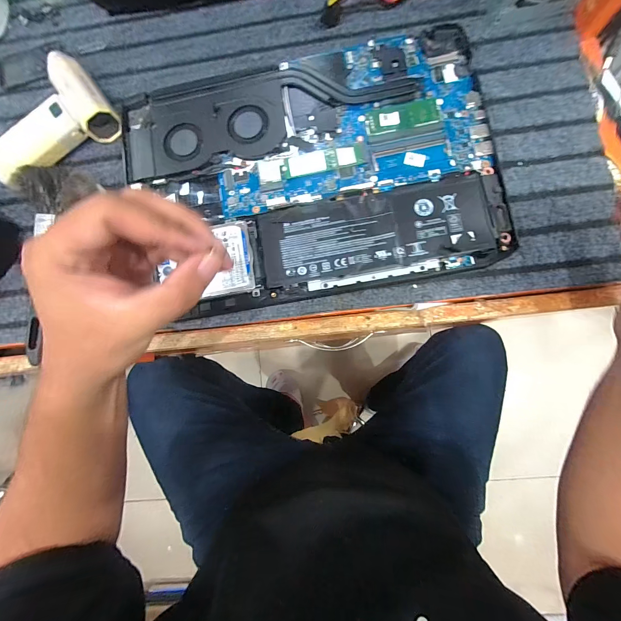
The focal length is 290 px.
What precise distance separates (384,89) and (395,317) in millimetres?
231

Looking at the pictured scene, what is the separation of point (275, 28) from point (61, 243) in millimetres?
360

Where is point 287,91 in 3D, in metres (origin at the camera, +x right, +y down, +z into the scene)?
(-0.024, -0.227, 0.303)

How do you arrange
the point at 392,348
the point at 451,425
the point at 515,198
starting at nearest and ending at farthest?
the point at 515,198
the point at 451,425
the point at 392,348

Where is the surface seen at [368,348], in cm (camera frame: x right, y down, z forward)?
(20.8, 13.5, 104.4)

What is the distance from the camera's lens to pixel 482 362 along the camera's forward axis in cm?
50.8

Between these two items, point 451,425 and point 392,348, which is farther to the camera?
point 392,348

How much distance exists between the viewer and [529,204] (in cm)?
28.8

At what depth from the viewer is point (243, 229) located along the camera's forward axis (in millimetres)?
289

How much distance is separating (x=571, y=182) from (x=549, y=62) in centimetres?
13.1

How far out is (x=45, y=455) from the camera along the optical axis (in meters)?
0.203

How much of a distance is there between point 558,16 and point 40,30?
0.597 metres

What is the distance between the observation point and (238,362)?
3.467 feet

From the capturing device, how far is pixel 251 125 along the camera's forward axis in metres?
0.301

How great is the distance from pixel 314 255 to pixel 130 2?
0.379 metres

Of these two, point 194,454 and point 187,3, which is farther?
point 194,454

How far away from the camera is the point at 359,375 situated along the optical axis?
1.030 meters

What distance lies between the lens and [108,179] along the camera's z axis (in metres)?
0.330

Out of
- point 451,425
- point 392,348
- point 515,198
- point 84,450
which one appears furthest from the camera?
point 392,348

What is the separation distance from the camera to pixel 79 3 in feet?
1.192

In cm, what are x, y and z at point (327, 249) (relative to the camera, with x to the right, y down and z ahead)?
(1.6, -5.7, 27.5)

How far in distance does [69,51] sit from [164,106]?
0.560 ft

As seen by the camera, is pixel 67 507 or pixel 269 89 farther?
pixel 269 89
